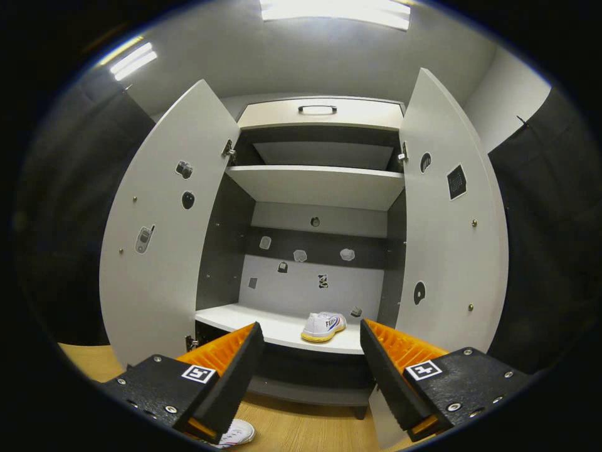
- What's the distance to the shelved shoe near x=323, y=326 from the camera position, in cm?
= 39.4
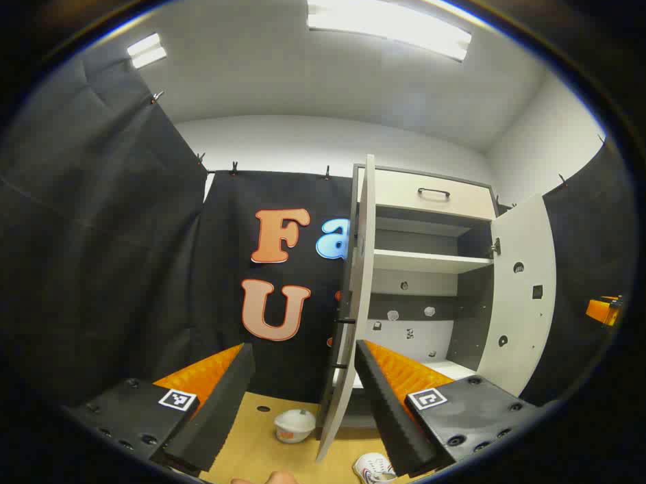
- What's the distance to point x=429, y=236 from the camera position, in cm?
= 84.5
